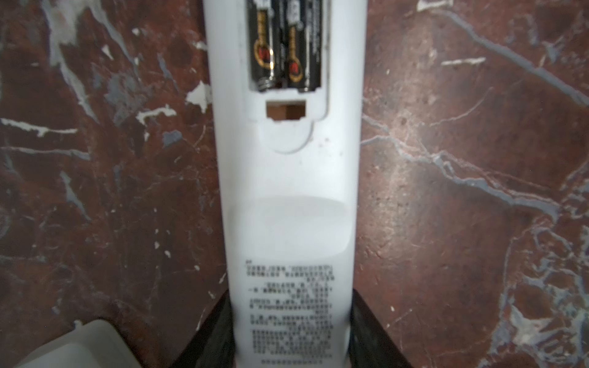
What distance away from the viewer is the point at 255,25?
58 millimetres

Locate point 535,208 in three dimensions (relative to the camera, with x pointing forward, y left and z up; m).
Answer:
(0.086, -0.100, -0.009)

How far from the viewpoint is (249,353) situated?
0.083 metres

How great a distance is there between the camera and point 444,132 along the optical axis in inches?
3.18

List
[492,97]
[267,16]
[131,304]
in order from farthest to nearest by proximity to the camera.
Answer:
[131,304] → [492,97] → [267,16]

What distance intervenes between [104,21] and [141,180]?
5.7cm

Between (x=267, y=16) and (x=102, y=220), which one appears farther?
(x=102, y=220)

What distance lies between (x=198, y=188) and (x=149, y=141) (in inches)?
1.04

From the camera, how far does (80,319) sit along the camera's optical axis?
0.347ft

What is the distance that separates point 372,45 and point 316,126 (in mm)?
40

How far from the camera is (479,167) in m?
0.083

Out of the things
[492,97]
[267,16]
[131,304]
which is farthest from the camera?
[131,304]

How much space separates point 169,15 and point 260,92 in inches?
1.98

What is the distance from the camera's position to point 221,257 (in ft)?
0.313

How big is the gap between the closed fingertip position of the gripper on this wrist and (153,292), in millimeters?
68

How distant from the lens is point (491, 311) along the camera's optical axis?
0.096 metres

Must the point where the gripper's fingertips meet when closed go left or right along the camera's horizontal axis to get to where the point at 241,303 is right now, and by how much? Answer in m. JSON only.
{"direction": "left", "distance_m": 0.019}

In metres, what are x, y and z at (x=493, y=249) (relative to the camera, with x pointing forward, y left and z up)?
(0.090, -0.087, -0.027)

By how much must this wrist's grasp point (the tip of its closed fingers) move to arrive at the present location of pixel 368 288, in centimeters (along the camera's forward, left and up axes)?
(0.2, -3.6, 0.5)

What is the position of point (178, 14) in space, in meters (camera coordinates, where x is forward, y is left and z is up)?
(0.076, 0.042, 0.058)

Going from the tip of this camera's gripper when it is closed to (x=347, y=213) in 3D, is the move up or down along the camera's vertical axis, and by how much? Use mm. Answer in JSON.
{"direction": "up", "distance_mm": 42}

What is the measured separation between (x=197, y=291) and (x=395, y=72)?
12.4cm

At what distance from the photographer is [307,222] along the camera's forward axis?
0.069m

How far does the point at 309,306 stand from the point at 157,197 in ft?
0.251

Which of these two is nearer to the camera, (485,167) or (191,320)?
(485,167)

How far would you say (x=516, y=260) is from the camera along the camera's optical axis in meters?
0.091
